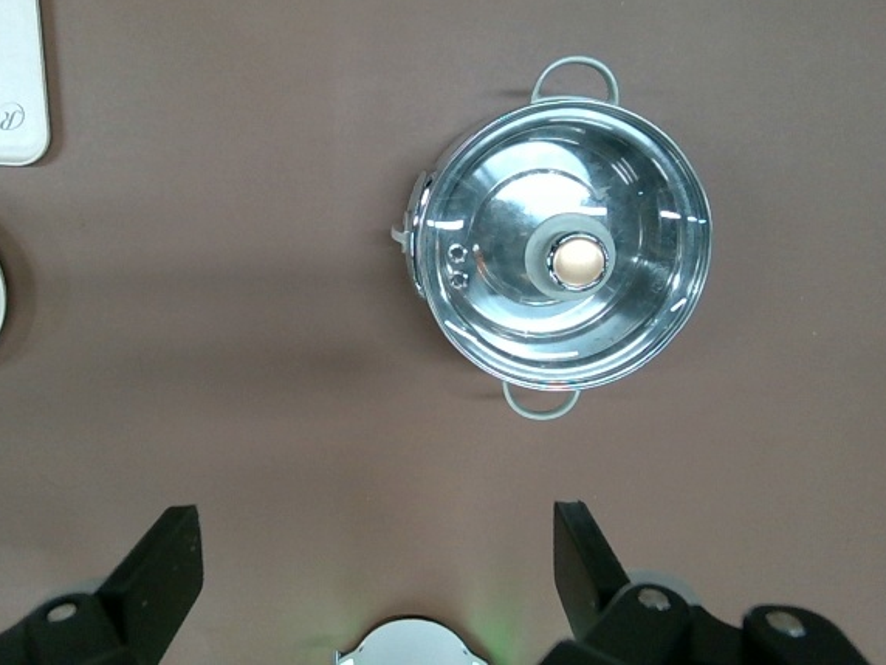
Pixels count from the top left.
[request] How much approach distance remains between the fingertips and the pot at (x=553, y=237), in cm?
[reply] ~30 centimetres
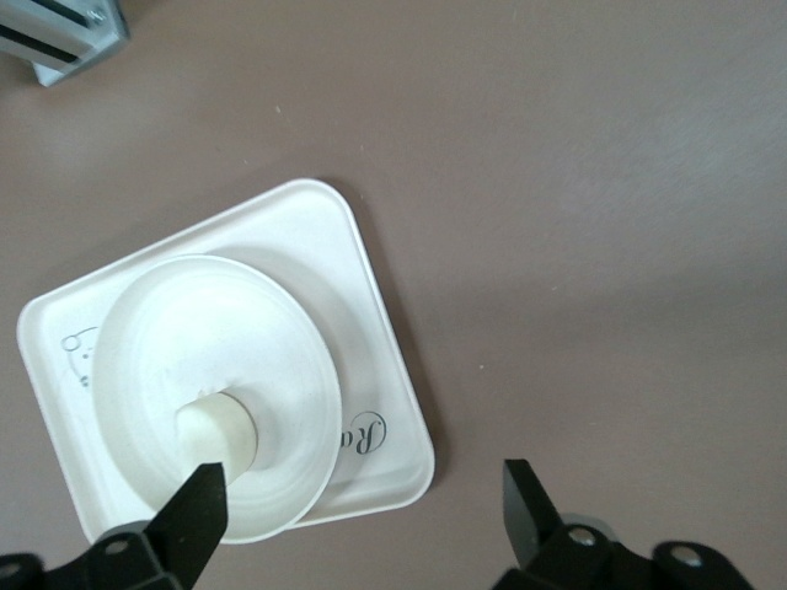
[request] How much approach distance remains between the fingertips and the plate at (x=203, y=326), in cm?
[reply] ~18 centimetres
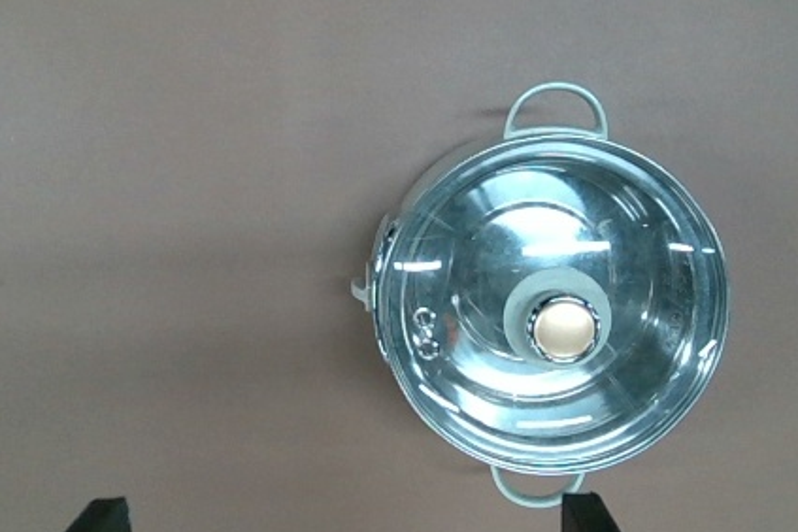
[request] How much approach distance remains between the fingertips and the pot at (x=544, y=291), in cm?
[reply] ~30 centimetres
